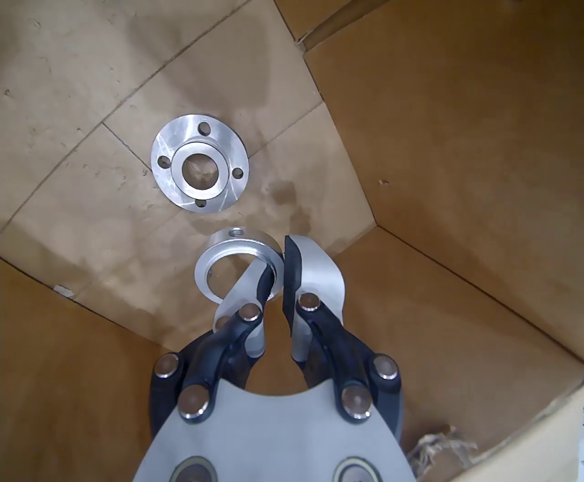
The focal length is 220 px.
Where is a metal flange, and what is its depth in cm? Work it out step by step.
Pixel: (200, 169)
Edges: (200, 114), (200, 212)
Apparent size = 212 - 114 = 98 px
Real size ≈ 5.7 cm
Depth = focal length · real size / apparent size = 220 · 5.7 / 98 = 12.8 cm
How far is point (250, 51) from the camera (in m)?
0.114
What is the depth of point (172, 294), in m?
0.174
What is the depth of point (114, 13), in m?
0.090
